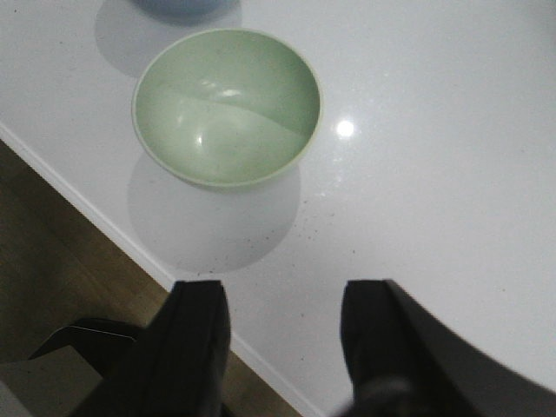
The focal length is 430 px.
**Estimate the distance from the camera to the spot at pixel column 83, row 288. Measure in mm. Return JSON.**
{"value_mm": 1034}

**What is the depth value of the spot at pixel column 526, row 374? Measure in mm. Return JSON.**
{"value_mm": 293}

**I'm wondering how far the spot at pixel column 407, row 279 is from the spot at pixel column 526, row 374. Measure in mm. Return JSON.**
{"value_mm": 97}

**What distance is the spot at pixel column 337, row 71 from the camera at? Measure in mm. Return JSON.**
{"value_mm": 388}

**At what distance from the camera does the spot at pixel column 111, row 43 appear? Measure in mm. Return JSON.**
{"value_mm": 395}

